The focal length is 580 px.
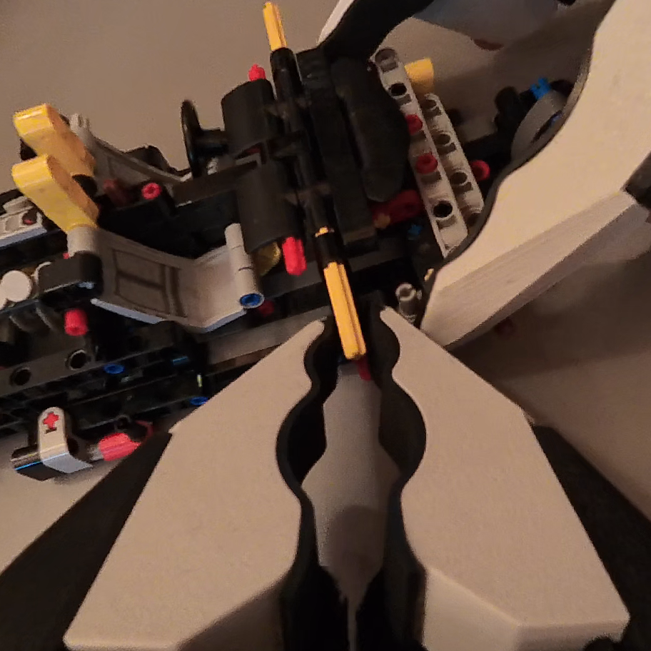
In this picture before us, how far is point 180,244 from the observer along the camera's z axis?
165mm

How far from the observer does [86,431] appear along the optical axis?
0.543 feet

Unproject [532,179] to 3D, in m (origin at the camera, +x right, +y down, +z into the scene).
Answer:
(0.043, -0.029, 0.119)

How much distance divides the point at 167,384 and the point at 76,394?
2.4 cm

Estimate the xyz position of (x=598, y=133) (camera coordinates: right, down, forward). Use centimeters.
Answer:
(5.2, -3.6, 10.9)

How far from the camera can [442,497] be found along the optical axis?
80mm

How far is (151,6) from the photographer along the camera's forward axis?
0.259 m

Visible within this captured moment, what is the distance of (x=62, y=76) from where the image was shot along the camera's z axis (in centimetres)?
25.2

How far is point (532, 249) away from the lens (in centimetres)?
11.8

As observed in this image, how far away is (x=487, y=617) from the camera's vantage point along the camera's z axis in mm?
63

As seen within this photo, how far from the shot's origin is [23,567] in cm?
7.2

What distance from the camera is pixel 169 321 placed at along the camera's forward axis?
0.152 meters

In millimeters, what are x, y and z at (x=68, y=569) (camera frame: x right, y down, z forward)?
(-32, 31, 72)
